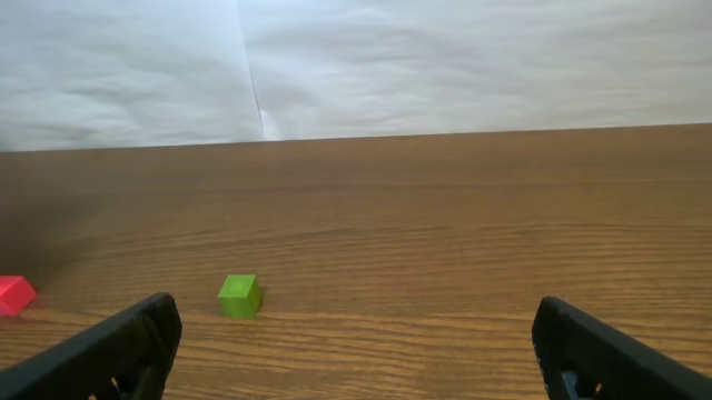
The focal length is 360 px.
(1) Were the green cube located at <240, 293> swapped with the red cube located at <18, 293>, would the green cube located at <240, 293> move toward the right side of the frame?
Solution: No.
(2) Would a small pan to the left move the green cube located at <240, 293> closer to the edge of the picture?
Solution: No.
(3) If the hand sits mid-frame, which side of it, left or right, has less room to spare because of the red cube located at <18, 293>?
Solution: Left.
